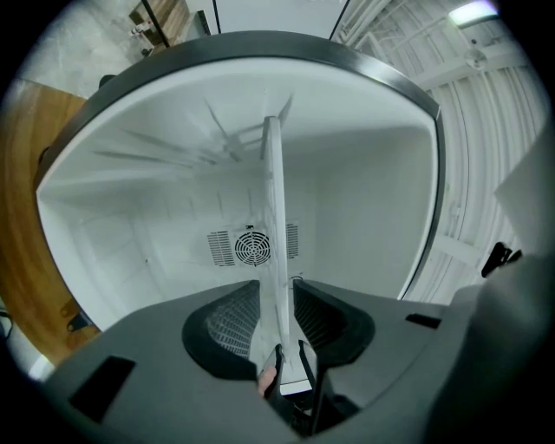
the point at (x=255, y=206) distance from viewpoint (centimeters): 25
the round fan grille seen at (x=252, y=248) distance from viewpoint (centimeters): 27
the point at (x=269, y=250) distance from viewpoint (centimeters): 27
